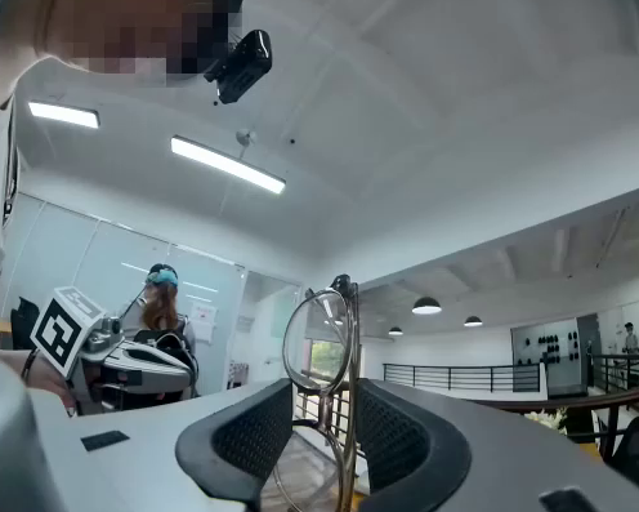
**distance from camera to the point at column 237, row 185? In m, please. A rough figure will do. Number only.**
3.1

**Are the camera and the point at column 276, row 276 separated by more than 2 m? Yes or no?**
Yes

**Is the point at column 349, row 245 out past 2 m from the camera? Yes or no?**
Yes

